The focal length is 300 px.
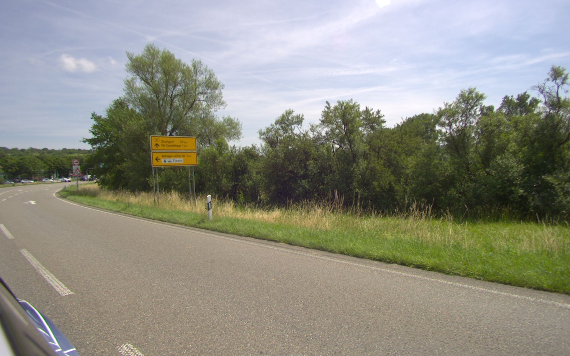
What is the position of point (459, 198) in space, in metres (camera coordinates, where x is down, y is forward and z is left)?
(1.05, 14.65, -8.84)

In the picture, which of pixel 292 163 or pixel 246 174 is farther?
pixel 246 174

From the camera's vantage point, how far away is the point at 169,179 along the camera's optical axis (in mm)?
26618

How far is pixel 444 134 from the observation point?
16.9 m

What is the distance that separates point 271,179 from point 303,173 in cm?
214

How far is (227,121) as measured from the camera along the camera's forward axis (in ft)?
125

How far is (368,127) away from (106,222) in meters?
16.8

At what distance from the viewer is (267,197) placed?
1965 centimetres

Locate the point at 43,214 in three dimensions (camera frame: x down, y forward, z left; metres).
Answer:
(1.75, 14.45, 11.57)

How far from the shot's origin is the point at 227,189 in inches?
870

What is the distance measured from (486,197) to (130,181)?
37.2m

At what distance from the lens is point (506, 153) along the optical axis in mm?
13913

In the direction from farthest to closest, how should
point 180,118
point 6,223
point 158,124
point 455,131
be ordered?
point 180,118
point 158,124
point 455,131
point 6,223

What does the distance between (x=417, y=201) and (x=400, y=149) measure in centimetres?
295

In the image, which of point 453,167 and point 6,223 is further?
point 453,167

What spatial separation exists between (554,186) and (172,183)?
27066 mm

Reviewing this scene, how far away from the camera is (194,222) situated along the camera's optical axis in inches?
388

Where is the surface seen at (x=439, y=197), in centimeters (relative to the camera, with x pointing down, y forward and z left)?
(97, 1478, -792)

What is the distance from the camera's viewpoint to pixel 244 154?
23.5 m

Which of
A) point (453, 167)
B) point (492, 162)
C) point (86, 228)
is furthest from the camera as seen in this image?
point (453, 167)

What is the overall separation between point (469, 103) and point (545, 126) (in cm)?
329

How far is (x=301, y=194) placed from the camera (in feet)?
59.9

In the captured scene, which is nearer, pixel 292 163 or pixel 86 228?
pixel 86 228
